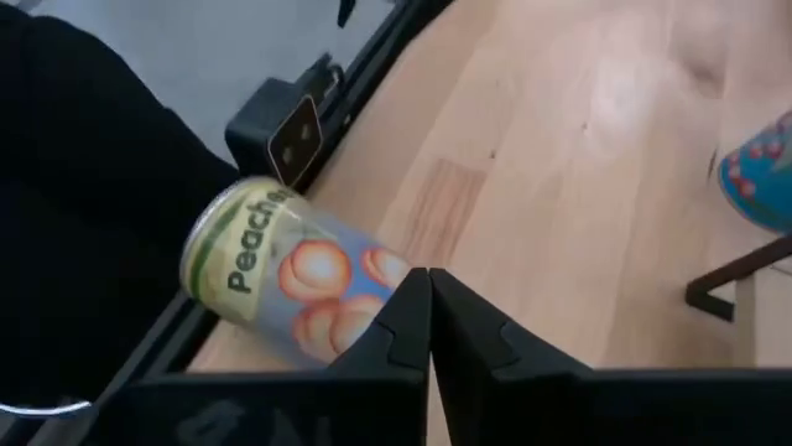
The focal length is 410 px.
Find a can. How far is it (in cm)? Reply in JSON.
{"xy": [292, 274], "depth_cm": 16.1}
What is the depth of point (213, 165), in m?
0.552
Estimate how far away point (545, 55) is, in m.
0.317
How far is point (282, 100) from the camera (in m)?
0.207
